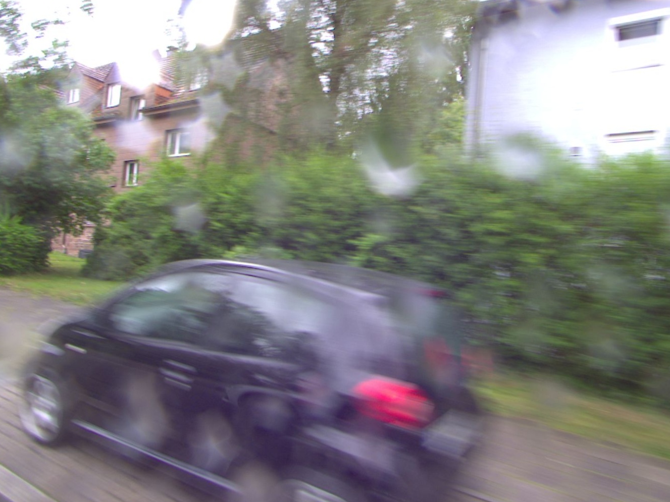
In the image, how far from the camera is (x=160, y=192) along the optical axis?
10.6m

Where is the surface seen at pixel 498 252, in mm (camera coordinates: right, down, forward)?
(2215, 23, 6671)

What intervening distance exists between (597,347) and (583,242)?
4.23 feet

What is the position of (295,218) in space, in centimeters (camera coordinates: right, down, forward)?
(-64, -52, 834)

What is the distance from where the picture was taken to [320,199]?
8.49 meters

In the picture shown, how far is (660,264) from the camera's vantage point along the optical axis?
542cm

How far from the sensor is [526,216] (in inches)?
252

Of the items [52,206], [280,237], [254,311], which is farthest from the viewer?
[52,206]

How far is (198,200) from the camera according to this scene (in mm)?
10175

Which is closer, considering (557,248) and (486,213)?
(557,248)

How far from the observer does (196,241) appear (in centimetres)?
994

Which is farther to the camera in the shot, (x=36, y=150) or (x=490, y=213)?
(x=36, y=150)

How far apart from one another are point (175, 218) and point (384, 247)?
188 inches

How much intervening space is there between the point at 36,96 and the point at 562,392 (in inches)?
368

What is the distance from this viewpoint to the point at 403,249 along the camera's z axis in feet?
25.2

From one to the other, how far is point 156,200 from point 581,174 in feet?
25.6

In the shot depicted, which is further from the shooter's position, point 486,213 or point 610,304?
point 486,213

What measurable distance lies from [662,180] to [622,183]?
51 cm

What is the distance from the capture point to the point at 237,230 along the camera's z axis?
960 cm

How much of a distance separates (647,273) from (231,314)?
5232 mm

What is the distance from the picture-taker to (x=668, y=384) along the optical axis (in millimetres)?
6151

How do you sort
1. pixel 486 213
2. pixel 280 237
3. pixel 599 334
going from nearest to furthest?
pixel 599 334
pixel 486 213
pixel 280 237

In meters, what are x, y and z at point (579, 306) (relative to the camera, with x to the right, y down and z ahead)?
(3.14, 0.69, 6.25)
